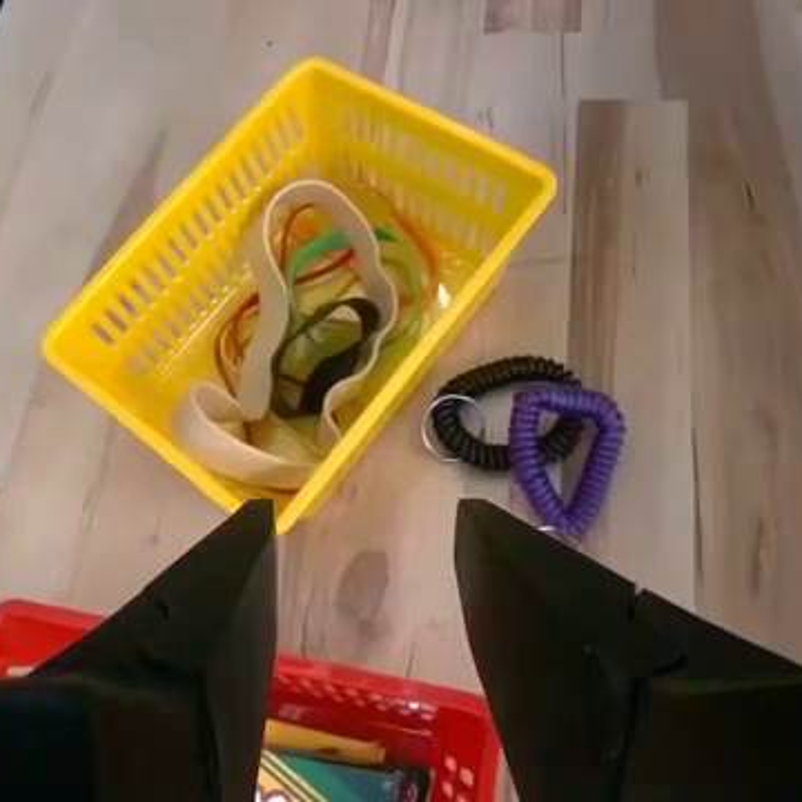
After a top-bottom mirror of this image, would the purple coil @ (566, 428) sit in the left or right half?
right

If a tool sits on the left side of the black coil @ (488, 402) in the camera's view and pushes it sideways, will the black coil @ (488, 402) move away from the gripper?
yes

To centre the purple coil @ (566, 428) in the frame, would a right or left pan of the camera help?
right

